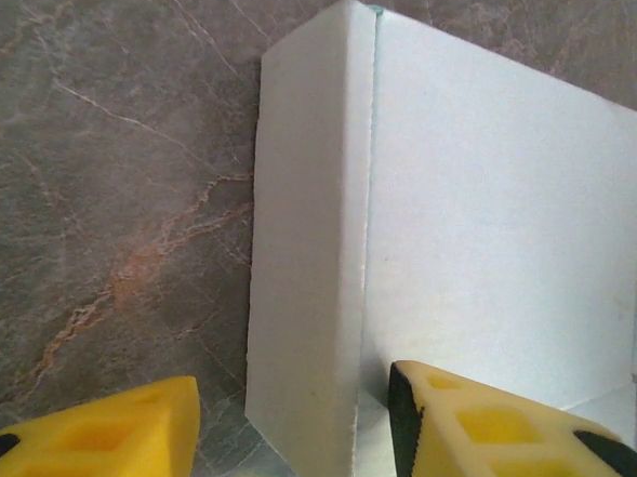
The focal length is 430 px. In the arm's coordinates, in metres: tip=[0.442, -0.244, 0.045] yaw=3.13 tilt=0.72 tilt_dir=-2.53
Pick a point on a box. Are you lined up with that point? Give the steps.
Box: at (446, 190)
Going straight down, the gripper lands at: (291, 384)
Offset right in the picture ≈ 0.035 m
Offset up in the picture ≈ 0.042 m
Picture right, in the arm's axes = (cos(yaw), sin(yaw)) = (cos(3.13), sin(3.13)) = (-1.000, 0.012)
Picture up, in the arm's axes = (-sin(yaw), cos(yaw)) = (-0.012, -1.000)
Move = offset right × picture right + offset up × picture up = 0.035 × (-1.000, 0.012) + 0.042 × (-0.012, -1.000) = (-0.036, -0.042) m
Target = tip + move = (0.442, -0.244) + (-0.036, -0.042) = (0.406, -0.286) m
Distance to move = √((-0.036)² + (-0.042)²) = 0.055 m
Lined up (within 0.02 m)? 0.055 ≥ 0.02, so no
